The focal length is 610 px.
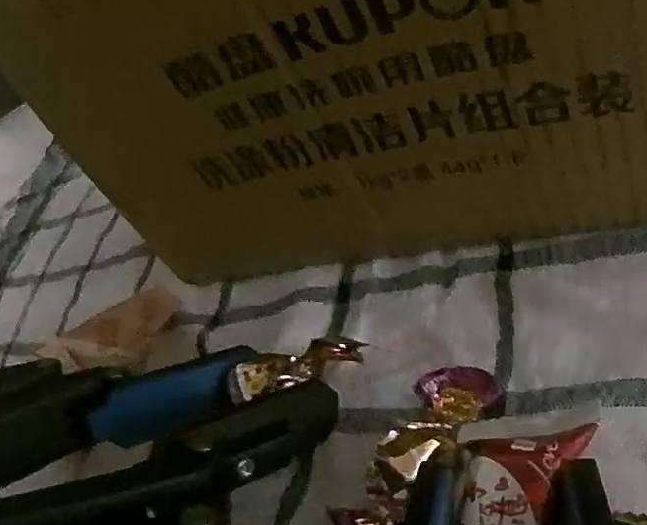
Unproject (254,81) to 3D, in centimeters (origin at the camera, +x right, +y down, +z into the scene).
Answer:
(-2.0, -4.8, 15.9)

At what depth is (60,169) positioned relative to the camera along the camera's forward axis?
0.49m

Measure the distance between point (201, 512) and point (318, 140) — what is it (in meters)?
0.10

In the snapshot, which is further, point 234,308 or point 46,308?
point 46,308

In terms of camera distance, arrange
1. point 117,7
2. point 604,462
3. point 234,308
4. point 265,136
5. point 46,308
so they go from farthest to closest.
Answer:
1. point 46,308
2. point 234,308
3. point 265,136
4. point 117,7
5. point 604,462

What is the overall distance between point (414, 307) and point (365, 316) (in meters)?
0.02

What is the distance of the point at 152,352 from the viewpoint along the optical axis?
0.24 meters

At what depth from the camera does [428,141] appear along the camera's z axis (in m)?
0.16

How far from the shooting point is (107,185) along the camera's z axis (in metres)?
0.21

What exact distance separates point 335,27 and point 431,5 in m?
0.02

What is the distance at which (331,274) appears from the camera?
0.22 m

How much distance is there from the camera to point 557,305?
0.530 feet

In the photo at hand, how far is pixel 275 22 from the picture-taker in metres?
0.14

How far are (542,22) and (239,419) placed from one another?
11.2 centimetres

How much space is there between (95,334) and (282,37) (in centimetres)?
12.6

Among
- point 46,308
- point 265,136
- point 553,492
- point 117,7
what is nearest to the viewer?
point 553,492

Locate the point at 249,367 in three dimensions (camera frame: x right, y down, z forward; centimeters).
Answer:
(-2.2, 2.9, 17.5)

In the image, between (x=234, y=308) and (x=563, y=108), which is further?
(x=234, y=308)

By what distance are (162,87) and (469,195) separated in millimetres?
96

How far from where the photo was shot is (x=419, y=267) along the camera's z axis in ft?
0.65

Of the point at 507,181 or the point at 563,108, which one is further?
the point at 507,181

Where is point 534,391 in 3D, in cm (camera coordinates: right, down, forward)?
(5.4, 3.3, 14.8)

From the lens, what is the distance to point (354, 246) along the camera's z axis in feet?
0.68
